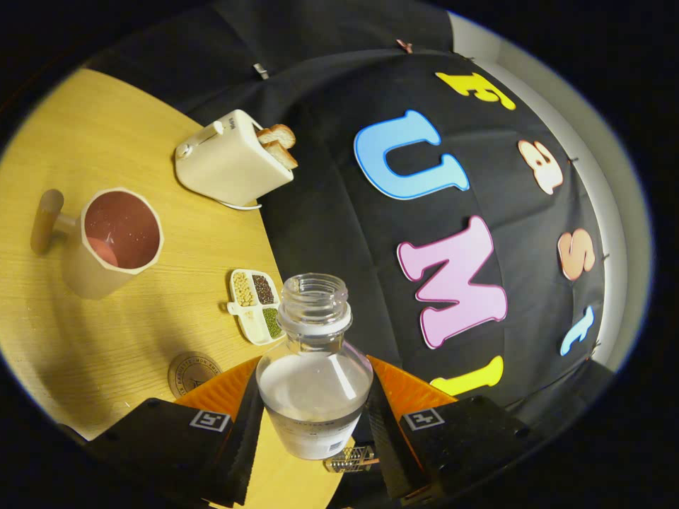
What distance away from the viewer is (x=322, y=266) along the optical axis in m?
0.62

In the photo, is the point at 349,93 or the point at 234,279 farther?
the point at 349,93

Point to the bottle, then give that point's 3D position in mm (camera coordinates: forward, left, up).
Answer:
(314,367), at (97, 11, -61)

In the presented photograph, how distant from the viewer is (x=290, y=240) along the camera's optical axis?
0.63m

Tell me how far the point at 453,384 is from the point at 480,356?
13.9 cm

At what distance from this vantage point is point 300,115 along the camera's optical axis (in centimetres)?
65.9

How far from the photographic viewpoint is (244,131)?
286mm

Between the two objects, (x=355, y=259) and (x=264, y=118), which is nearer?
(x=355, y=259)

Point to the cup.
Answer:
[112, 240]

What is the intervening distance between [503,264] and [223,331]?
75.1 cm

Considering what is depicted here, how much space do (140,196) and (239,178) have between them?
10.09 inches

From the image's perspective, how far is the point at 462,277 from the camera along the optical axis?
0.59 m

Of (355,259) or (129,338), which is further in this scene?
(355,259)

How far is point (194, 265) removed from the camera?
12.07 inches

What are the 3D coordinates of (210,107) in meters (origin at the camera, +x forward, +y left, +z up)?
(0.667, 0.517, 0.729)

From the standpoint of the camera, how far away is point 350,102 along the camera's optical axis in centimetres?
62.4

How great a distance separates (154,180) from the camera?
26.4 cm

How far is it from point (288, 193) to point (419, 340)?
613 millimetres

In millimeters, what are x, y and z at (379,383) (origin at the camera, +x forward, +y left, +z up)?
(102, -22, -76)
